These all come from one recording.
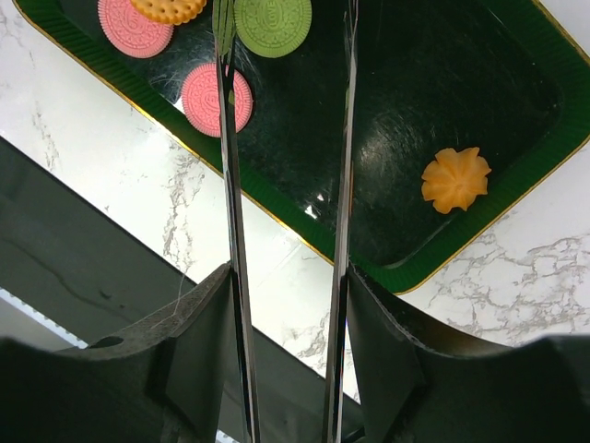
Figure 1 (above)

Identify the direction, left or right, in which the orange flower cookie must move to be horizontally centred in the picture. Left
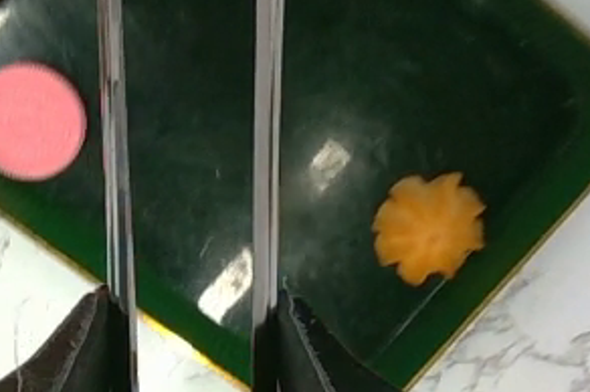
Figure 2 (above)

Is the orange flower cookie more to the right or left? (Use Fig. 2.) Right
